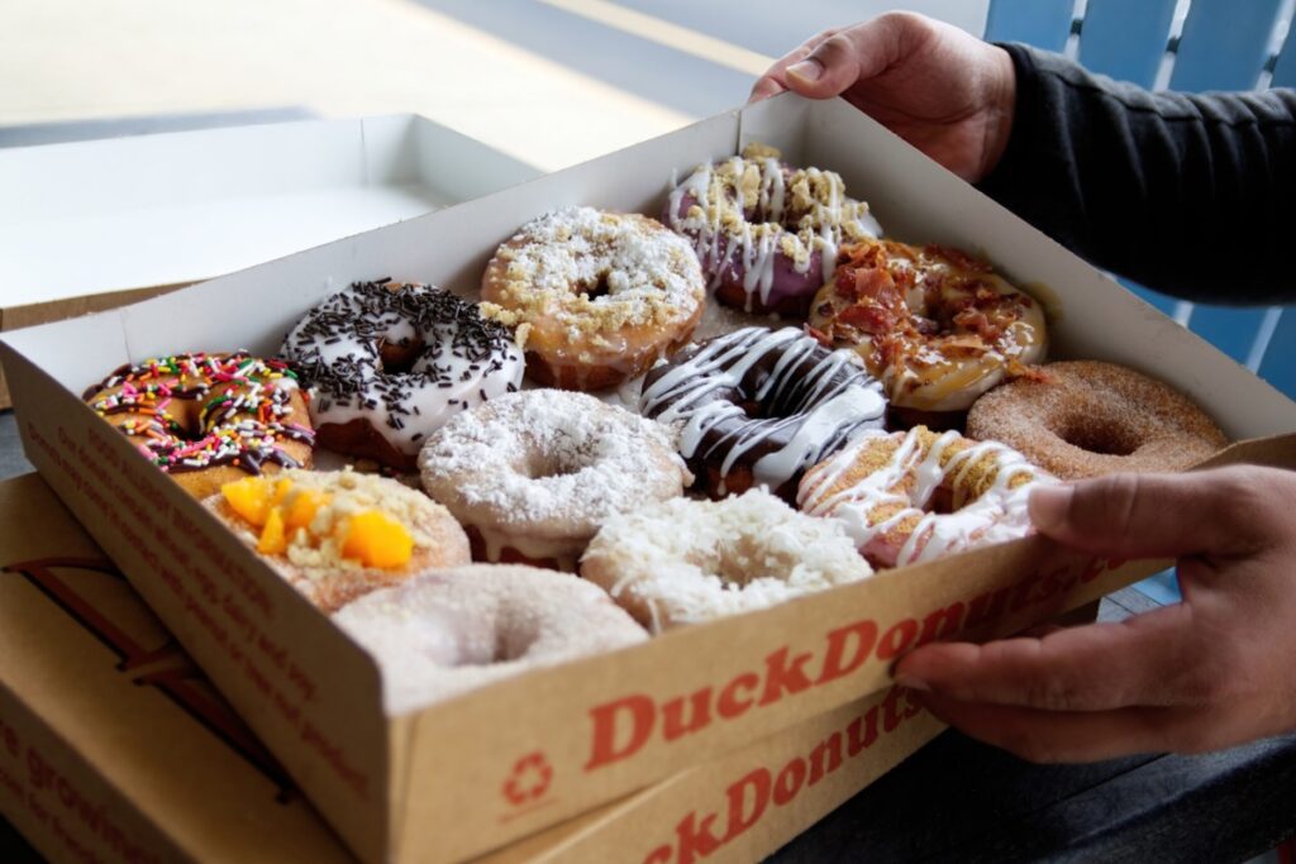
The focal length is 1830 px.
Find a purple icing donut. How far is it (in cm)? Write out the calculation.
Position in the image: (766, 228)
Opposite edges: (665, 210), (880, 233)
Apparent span = √((880 - 665)² + (233 - 210)²) = 216 px
Actual span ≈ 8.7 cm
Depth = focal length · actual span / apparent span = 1830 · 8.7 / 216 = 73.7 cm
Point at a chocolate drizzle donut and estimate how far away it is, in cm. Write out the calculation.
Position in the image: (761, 407)
Opposite edges: (644, 413), (885, 399)
Apparent span = √((885 - 644)² + (413 - 399)²) = 241 px
Actual span ≈ 8.5 cm
Depth = focal length · actual span / apparent span = 1830 · 8.5 / 241 = 64.5 cm
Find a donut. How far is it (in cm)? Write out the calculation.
Position in the image: (481, 630)
Opposite edges: (357, 640), (627, 614)
Apparent span = √((627 - 357)² + (640 - 614)²) = 271 px
Actual span ≈ 7.3 cm
Depth = focal length · actual span / apparent span = 1830 · 7.3 / 271 = 49.3 cm
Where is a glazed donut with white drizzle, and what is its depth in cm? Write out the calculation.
Position in the image: (922, 493)
Opposite edges: (797, 496), (1057, 481)
Apparent span = √((1057 - 797)² + (496 - 481)²) = 260 px
Actual span ≈ 8.4 cm
Depth = focal length · actual span / apparent span = 1830 · 8.4 / 260 = 59.1 cm
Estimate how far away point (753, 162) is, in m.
0.759
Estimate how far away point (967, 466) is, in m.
0.602
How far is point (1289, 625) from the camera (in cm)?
50.6
